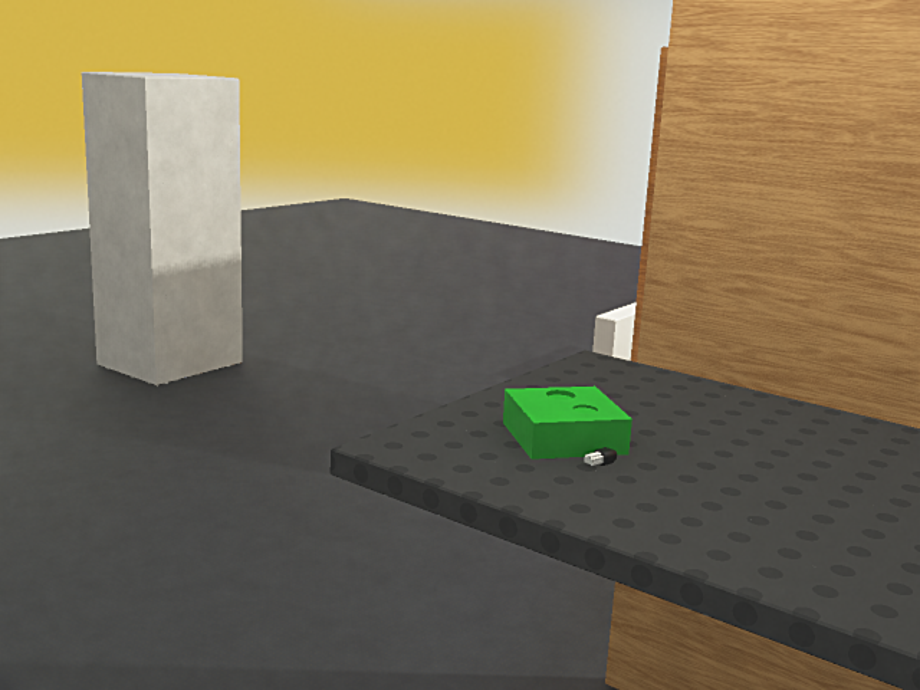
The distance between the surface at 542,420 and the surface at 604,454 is 7.0cm.
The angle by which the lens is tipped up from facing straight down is 74 degrees.
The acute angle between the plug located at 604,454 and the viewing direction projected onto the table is 53 degrees.
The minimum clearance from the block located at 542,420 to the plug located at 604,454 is 0.8cm.
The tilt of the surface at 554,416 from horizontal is 2 degrees.
